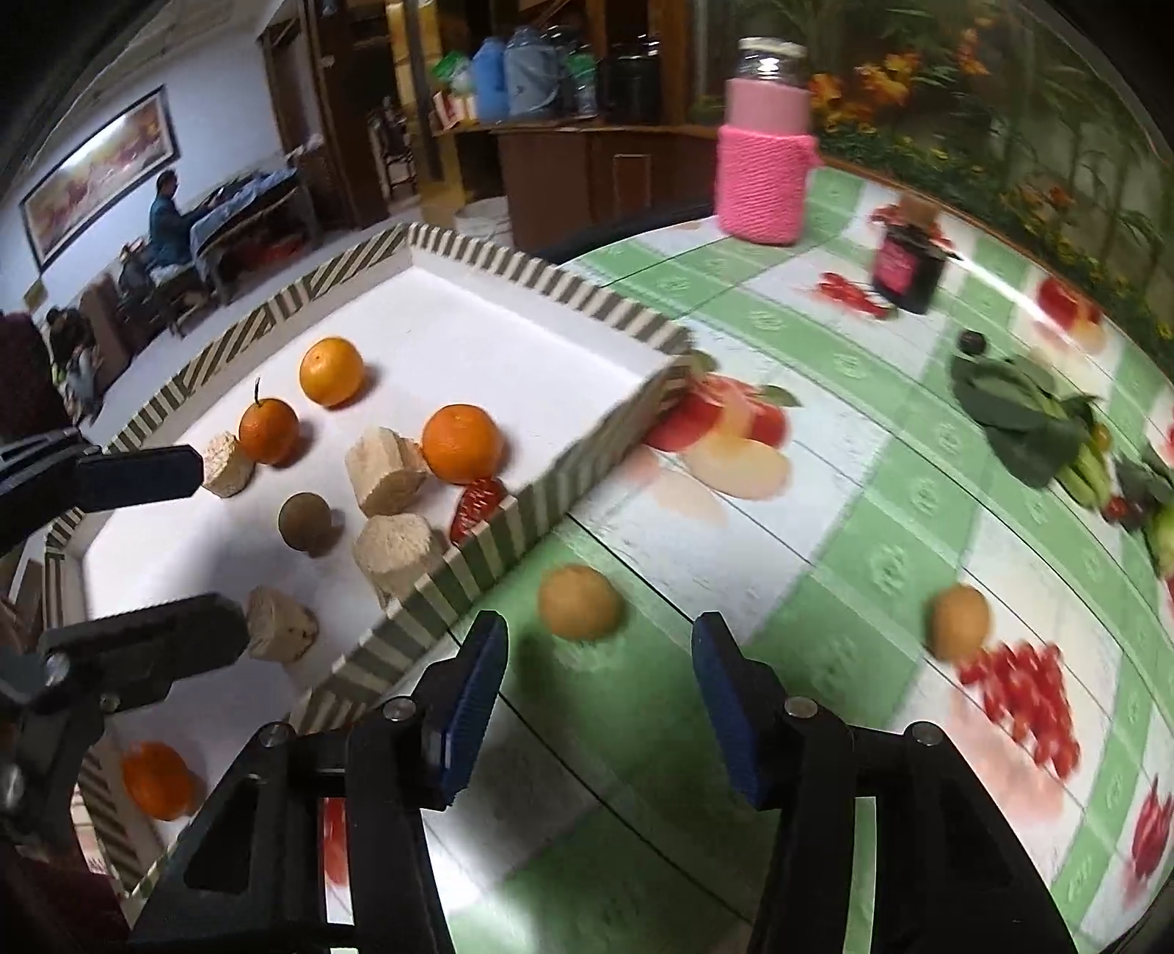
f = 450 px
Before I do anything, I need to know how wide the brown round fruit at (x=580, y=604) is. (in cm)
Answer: The real-world width of the brown round fruit at (x=580, y=604) is close to 2.5 cm.
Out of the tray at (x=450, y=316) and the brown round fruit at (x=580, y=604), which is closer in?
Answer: The nearer to the camera, of the tray at (x=450, y=316) and the brown round fruit at (x=580, y=604), is the brown round fruit.
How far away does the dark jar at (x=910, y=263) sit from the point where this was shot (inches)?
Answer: The distance between the lens and the dark jar at (x=910, y=263) is 9.3 in.
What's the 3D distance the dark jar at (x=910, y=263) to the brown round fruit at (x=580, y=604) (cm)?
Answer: In the real scene, the dark jar at (x=910, y=263) and the brown round fruit at (x=580, y=604) are separated by 32.8 cm, point to point.
